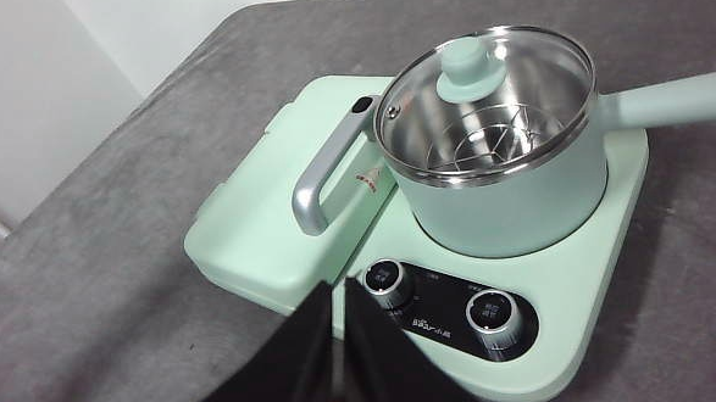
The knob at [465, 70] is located 27.6 centimeters from the end effector's fingertips.
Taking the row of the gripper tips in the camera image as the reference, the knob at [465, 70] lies above it.
